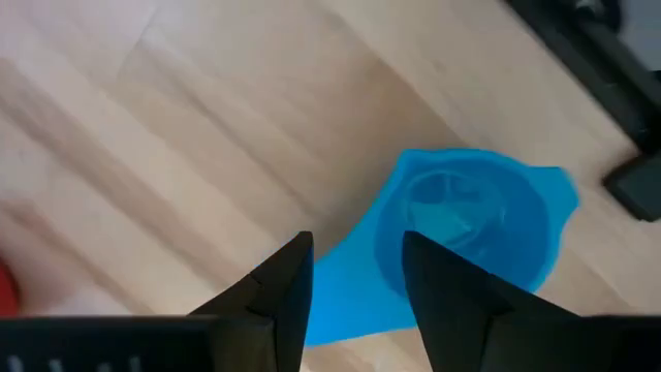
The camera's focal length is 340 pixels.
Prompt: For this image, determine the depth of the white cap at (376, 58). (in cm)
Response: The camera can't see the white cap from here.

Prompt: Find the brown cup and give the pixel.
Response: I can't tell, because I don't see any brown cup.

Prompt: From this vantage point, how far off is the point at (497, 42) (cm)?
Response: 13.1 centimetres

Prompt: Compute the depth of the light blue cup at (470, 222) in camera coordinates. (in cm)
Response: 13.7 centimetres

